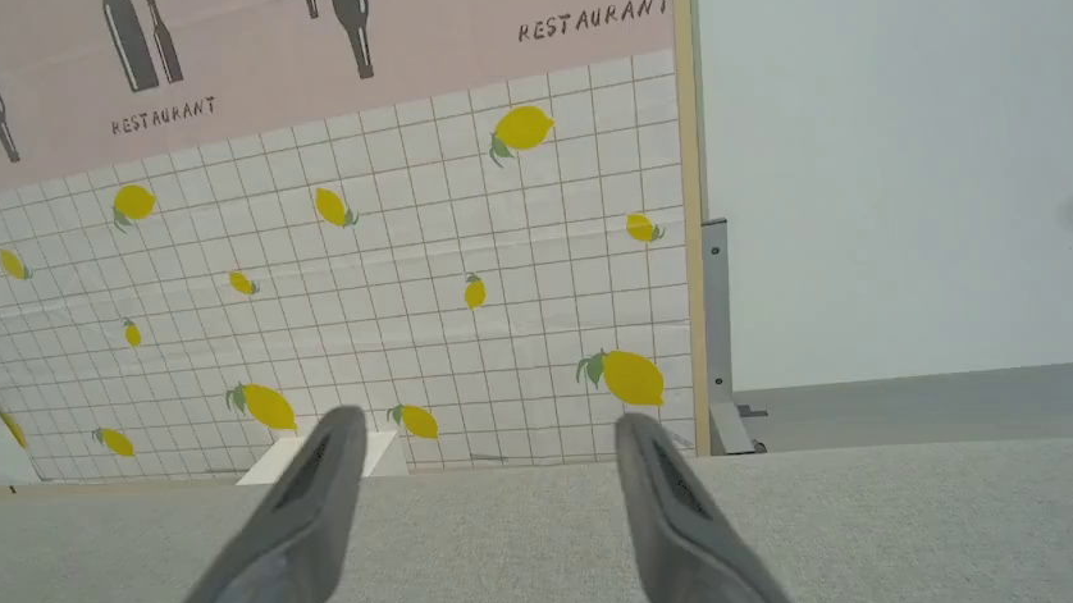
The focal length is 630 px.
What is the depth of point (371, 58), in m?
0.771
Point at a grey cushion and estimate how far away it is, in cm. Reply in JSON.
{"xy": [1033, 581], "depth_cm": 26.0}
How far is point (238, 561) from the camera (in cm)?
7.7
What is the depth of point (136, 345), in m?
1.024
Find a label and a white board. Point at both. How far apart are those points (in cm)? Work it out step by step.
Label: at (589, 18), depth ≈ 70.6 cm
White board: at (994, 76), depth ≈ 78.0 cm
Offset in the image plane ≈ 53.2 cm
Depth offset = 78.0 − 70.6 = 7.4 cm
Straight-line distance = √(offset in the image plane² + depth offset²) = √(53.2² + 7.4²) = 53.7 cm
